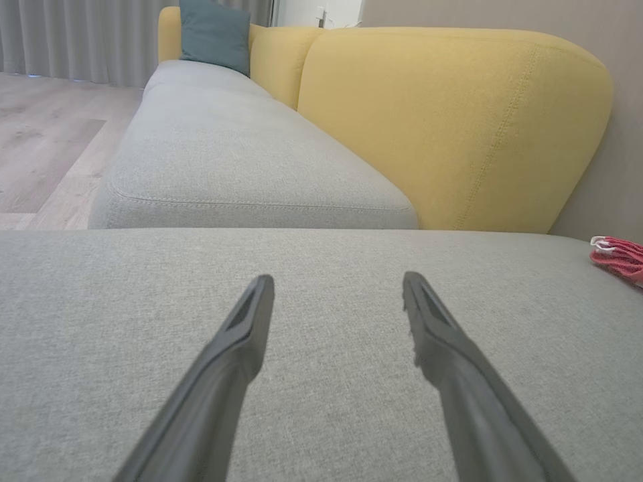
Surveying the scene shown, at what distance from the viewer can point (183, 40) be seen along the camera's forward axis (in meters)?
2.254

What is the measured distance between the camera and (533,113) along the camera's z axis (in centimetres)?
54.4

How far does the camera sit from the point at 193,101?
0.965 metres

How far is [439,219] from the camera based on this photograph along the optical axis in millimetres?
671

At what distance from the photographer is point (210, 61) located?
2.323m

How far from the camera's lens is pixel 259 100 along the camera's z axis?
1243mm

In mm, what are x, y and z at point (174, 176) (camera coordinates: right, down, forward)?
(-221, -97, 505)

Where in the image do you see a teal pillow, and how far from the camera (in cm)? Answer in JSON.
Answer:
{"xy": [213, 34], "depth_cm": 229.1}

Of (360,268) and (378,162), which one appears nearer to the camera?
(360,268)

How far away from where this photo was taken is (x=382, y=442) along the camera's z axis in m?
0.159

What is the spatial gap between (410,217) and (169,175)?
43.7 cm

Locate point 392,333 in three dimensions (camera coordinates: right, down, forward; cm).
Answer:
(5.0, 6.6, 22.9)

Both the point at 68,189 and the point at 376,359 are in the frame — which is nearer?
the point at 376,359

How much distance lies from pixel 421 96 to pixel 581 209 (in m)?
0.435

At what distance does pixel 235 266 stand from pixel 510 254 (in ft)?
1.116

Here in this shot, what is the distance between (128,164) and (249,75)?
7.314 feet

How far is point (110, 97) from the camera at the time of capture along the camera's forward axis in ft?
8.481

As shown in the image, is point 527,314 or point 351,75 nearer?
point 527,314

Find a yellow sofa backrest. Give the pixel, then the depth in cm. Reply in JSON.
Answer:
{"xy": [443, 126], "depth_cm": 65.8}
